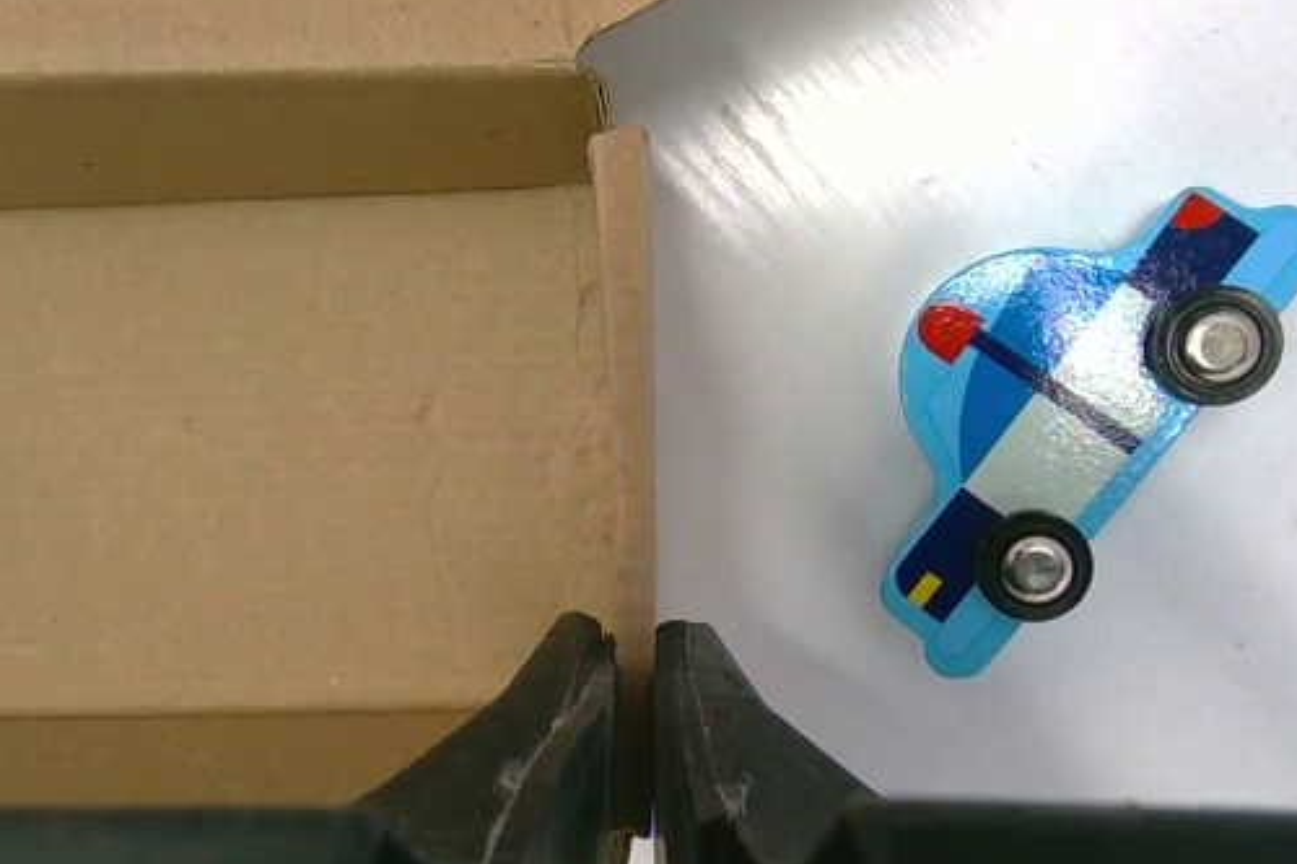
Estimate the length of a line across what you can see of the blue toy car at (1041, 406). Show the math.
Physical span ≈ 7.2 cm
Opposite edges: (884, 591), (1220, 196)
Span in the image = sqrt((1220 - 884)^2 + (591 - 196)^2) = 519 px
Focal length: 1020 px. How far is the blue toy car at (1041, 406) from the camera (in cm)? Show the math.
Distance = focal length * physical span / span in the image = 1020 * 7.2 / 519 = 14.2 cm
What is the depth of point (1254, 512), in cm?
16.3
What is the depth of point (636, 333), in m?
0.120
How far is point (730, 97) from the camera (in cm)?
16.0
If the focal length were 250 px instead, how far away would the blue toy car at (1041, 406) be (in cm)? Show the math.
Distance = focal length * physical span / span in the image = 250 * 7.2 / 519 = 3.5 cm
